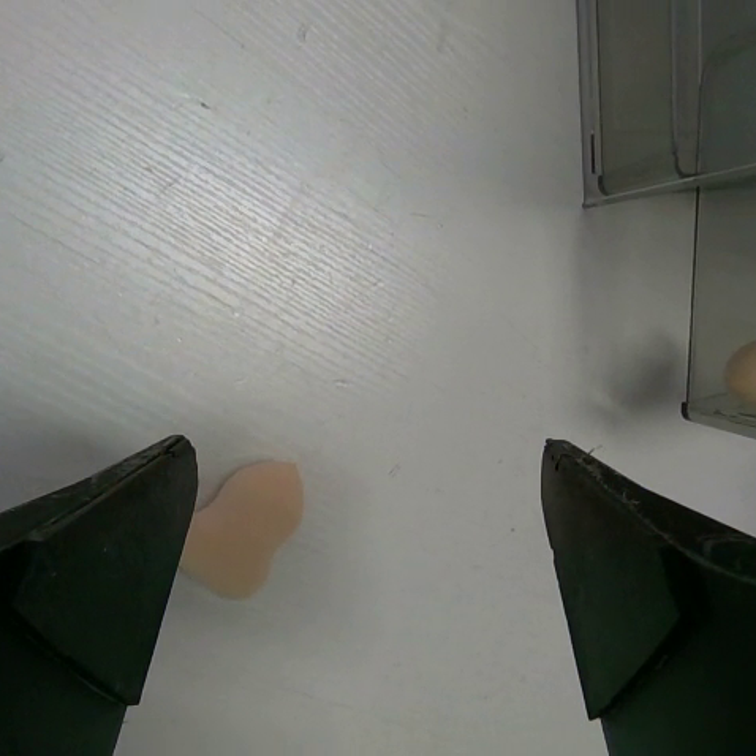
Prompt: Looking at this frame, should the TCP go left to align with the peach egg-shaped sponge at pixel (236, 535)?
Response: yes

Prompt: how far forward must the claw go to be level with the peach egg-shaped sponge at pixel (236, 535)
Measure in mm.
Response: About 23 millimeters, forward only.

